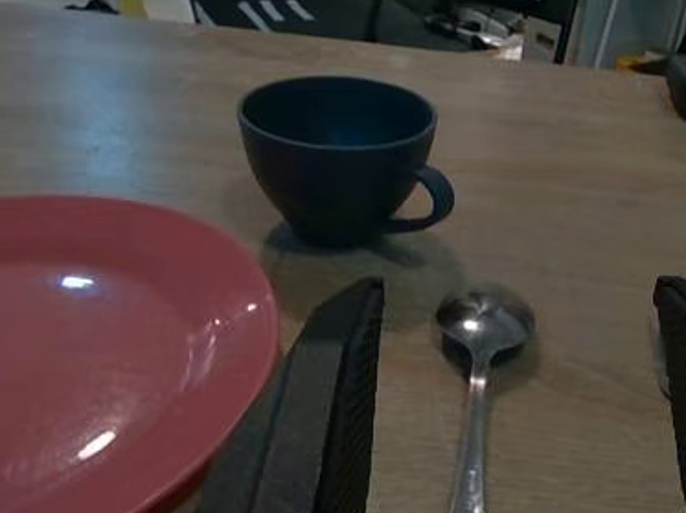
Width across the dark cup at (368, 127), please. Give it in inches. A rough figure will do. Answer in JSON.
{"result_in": 3}

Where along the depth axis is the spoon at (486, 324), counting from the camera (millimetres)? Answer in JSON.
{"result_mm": 312}

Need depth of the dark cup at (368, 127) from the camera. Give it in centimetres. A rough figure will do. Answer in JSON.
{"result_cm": 40}

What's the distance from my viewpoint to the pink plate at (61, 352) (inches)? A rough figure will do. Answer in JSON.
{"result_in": 11}

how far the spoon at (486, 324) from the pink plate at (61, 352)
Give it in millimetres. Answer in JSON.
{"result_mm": 164}

